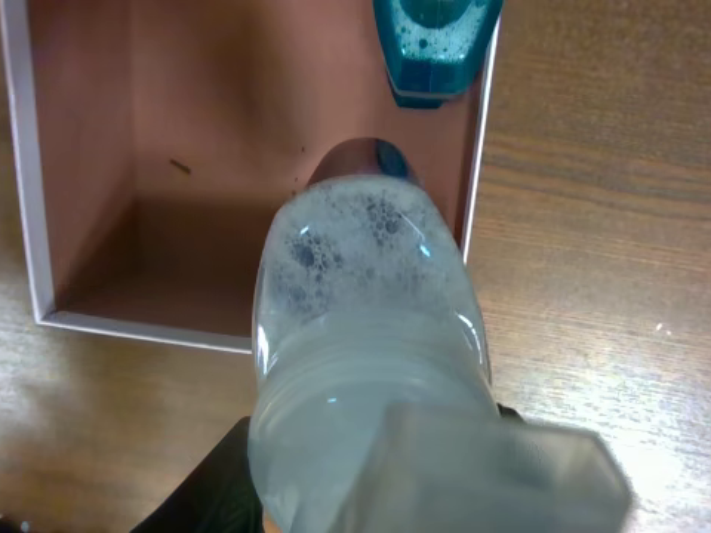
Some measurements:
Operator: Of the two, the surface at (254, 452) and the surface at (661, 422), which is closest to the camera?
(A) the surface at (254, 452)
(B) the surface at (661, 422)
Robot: (A)
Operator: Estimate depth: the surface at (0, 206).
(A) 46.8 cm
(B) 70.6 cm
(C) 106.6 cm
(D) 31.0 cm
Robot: (D)
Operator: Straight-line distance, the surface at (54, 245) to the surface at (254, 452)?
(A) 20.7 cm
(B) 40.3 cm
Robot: (A)
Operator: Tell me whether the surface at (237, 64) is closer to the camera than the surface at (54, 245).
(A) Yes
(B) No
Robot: (B)
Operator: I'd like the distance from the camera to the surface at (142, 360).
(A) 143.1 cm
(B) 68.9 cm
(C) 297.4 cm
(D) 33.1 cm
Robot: (D)
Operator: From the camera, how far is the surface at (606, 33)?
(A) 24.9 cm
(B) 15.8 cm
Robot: (A)
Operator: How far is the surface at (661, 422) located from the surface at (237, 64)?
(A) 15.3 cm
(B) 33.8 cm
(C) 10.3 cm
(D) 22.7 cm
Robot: (B)
